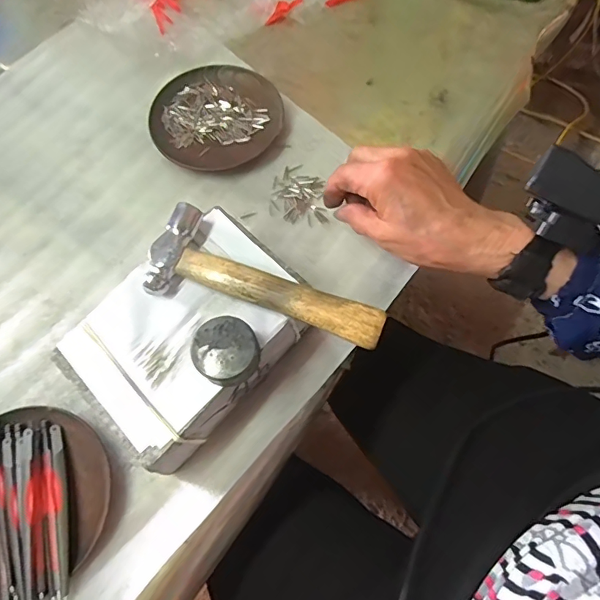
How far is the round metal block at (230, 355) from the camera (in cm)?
27.8
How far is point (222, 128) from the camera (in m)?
0.412
